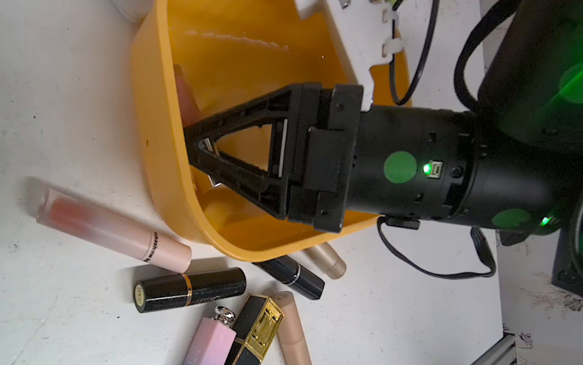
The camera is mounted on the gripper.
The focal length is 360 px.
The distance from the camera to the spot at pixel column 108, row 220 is 18.4 cm.
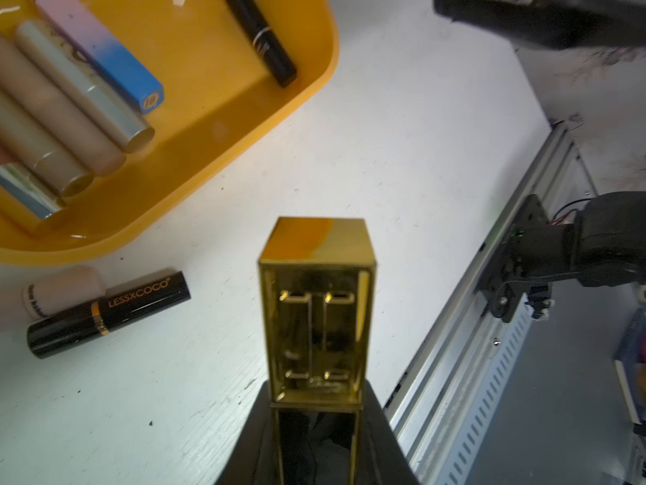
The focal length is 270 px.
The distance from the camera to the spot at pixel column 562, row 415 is 40.3 cm.
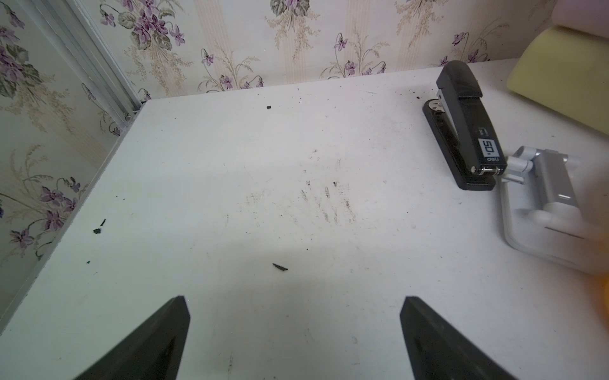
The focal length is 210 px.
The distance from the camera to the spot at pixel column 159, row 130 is 31.8 cm.
